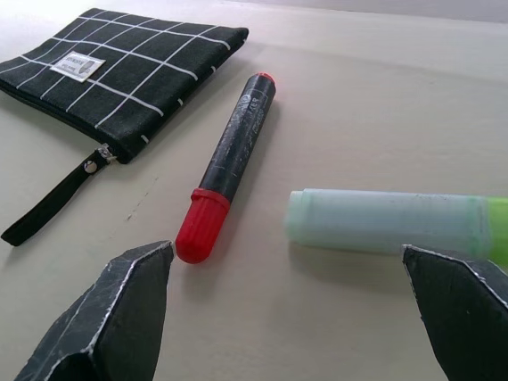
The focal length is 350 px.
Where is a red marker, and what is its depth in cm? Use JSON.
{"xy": [213, 196], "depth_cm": 16.7}
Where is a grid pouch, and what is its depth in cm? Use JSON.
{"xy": [114, 75], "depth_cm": 24.6}
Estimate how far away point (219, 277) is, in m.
0.155
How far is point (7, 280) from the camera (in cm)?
18.3
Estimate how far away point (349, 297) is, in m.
0.135
